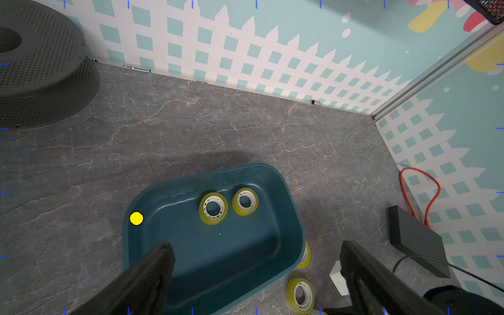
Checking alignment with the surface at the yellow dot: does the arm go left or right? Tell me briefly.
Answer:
I'd say left.
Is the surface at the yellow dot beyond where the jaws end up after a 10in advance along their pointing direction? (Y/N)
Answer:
N.
